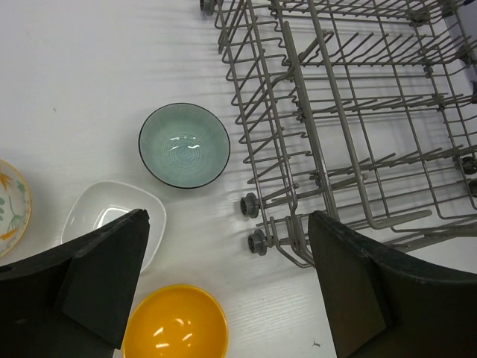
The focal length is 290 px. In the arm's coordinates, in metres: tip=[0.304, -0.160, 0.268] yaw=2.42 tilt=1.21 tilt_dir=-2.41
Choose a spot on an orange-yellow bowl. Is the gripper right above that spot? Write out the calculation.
Orange-yellow bowl: pixel (179, 321)
Spot straight below the gripper: (178, 250)
Gap right in the picture ≈ 0.005 m
Gap up in the picture ≈ -0.084 m
Picture right, in the arm's axes = (cos(yaw), sin(yaw)) = (cos(2.42), sin(2.42)) = (-0.751, 0.661)
Picture up, in the arm's axes = (-sin(yaw), cos(yaw)) = (-0.661, -0.751)
Move = gap right * picture right + gap up * picture up = 0.005 * (-0.751, 0.661) + (-0.084) * (-0.661, -0.751) = (0.052, 0.066) m
New position = tip + move = (0.304, -0.160) + (0.052, 0.066) = (0.356, -0.094) m
Length of the move = sqrt(0.052^2 + 0.066^2) = 0.084 m
Lined up (within 0.02 m)? 0.084 >= 0.02, so no
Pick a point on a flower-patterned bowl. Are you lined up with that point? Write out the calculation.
Flower-patterned bowl: pixel (16, 198)
Spot straight below the gripper: (178, 250)
Gap right in the picture ≈ -0.189 m
Gap up in the picture ≈ 0.053 m
Picture right, in the arm's axes = (cos(yaw), sin(yaw)) = (cos(2.42), sin(2.42)) = (-0.751, 0.661)
Picture up, in the arm's axes = (-sin(yaw), cos(yaw)) = (-0.661, -0.751)
Move = gap right * picture right + gap up * picture up = -0.189 * (-0.751, 0.661) + 0.053 * (-0.661, -0.751) = (0.107, -0.165) m
New position = tip + move = (0.304, -0.160) + (0.107, -0.165) = (0.411, -0.325) m
Length of the move = sqrt(0.107^2 + (-0.165)^2) = 0.197 m
Lined up (within 0.02 m)? 0.197 >= 0.02, so no
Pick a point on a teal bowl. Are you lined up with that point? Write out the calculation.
Teal bowl: pixel (184, 142)
Spot straight below the gripper: (178, 250)
Gap right in the picture ≈ -0.004 m
Gap up in the picture ≈ 0.139 m
Picture right, in the arm's axes = (cos(yaw), sin(yaw)) = (cos(2.42), sin(2.42)) = (-0.751, 0.661)
Picture up, in the arm's axes = (-sin(yaw), cos(yaw)) = (-0.661, -0.751)
Move = gap right * picture right + gap up * picture up = -0.004 * (-0.751, 0.661) + 0.139 * (-0.661, -0.751) = (-0.089, -0.107) m
New position = tip + move = (0.304, -0.160) + (-0.089, -0.107) = (0.215, -0.267) m
Length of the move = sqrt((-0.089)^2 + (-0.107)^2) = 0.139 m
Lined up (within 0.02 m)? 0.139 >= 0.02, so no
